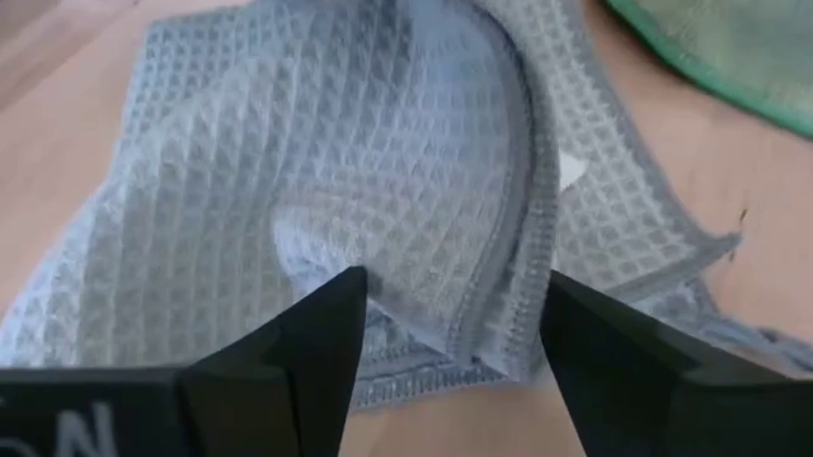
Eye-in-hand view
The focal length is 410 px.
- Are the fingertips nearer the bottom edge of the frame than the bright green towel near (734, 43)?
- Yes.
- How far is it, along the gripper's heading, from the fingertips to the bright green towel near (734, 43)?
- 0.075 m.
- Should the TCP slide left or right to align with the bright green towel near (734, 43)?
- Right.
